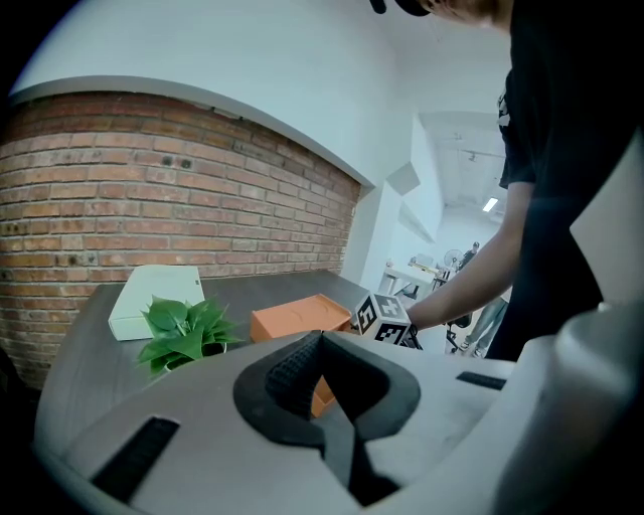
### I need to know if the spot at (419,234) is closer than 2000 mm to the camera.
Nope

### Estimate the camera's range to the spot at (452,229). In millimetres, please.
The camera is 3903 mm from the spot at (452,229).

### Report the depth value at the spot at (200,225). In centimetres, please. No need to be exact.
Roughly 50 cm from the viewpoint.

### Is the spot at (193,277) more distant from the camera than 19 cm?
Yep

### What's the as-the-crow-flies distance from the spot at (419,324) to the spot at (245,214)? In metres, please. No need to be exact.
About 0.72 m apart.

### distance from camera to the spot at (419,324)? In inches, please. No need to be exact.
That's 11 in.

